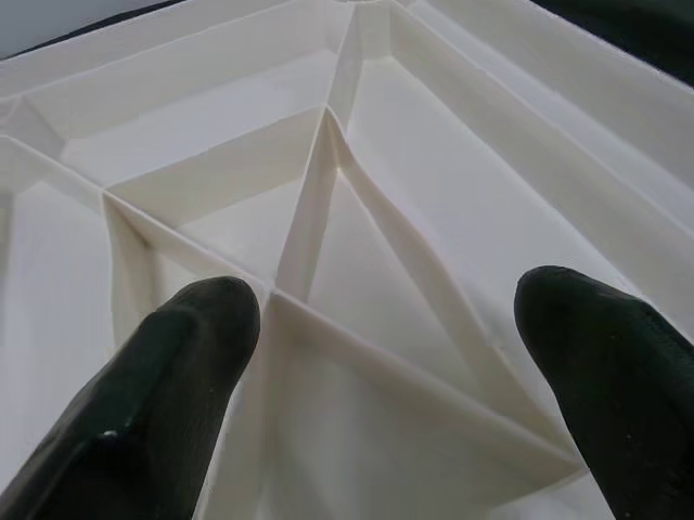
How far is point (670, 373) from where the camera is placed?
0.200 feet

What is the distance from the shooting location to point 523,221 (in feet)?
0.509

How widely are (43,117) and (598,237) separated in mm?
237

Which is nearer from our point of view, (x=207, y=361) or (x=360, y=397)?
(x=207, y=361)

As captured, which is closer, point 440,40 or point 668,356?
point 668,356

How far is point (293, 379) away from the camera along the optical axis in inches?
5.05

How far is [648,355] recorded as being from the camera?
0.064 m

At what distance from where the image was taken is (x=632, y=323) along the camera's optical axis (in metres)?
0.069

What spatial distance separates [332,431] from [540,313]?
0.209 ft

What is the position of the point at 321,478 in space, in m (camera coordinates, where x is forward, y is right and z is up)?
(0.115, -0.008, -0.058)

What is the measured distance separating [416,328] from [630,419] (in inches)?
2.80

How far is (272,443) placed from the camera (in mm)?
121

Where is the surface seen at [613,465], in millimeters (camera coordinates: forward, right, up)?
(71, 43, -34)

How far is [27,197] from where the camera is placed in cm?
18.2

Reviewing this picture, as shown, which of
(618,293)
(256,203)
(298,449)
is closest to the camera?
(618,293)

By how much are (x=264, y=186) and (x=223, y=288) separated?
8.6 centimetres

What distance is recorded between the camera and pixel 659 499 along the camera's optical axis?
0.202 ft

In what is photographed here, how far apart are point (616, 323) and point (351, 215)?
0.344 feet

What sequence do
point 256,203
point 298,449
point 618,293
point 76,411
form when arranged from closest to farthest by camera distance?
point 76,411 < point 618,293 < point 298,449 < point 256,203

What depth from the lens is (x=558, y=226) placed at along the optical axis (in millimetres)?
152

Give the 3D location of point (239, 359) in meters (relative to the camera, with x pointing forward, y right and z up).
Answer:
(0.092, -0.024, -0.021)
